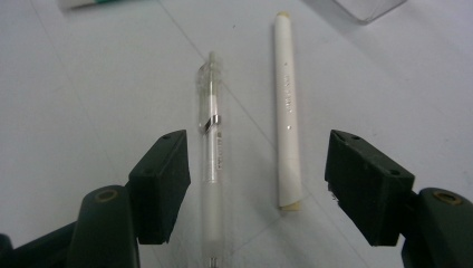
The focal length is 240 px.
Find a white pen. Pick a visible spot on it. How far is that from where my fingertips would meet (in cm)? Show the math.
Where the fingertips would meet: at (255, 147), depth ~ 11.2 cm
White pen: at (286, 103), depth ~ 15.5 cm
Ahead = object depth - fingertip depth = 15.5 - 11.2 = 4.3 cm
Right of the fingertips ~ 2.3 cm
Down from the fingertips ~ -2.6 cm
Distance = sqrt(ahead**2 + right**2 + down**2) = sqrt(4.3**2 + 2.3**2 + (-2.6)**2) = 5.5 cm
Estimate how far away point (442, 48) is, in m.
0.186
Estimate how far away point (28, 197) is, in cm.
14.6
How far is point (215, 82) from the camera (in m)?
0.174
